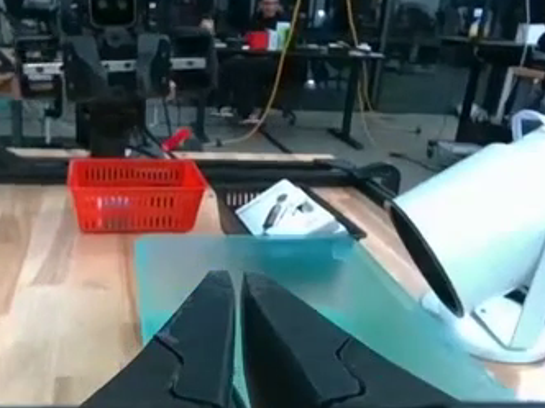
[INFO] farther from lens, the spot at pixel <281, 185> or the spot at pixel <38, 310>: The spot at pixel <281, 185>.
[INFO] camera depth of the spot at pixel <424, 95>: 4864 mm.
[INFO] farther from lens, the spot at pixel <302, 40> or the spot at pixel <179, 284>: The spot at pixel <302, 40>.
[INFO] nearer the camera, the spot at pixel <480, 77> or the spot at pixel <73, 315>: The spot at pixel <73, 315>.
[INFO] estimated 3D distance, the spot at pixel <424, 95> to the spot at pixel <38, 310>: 4802 mm.
[INFO] the spot at pixel <302, 40> ↔ the spot at pixel <73, 315> distance: 4231 mm.
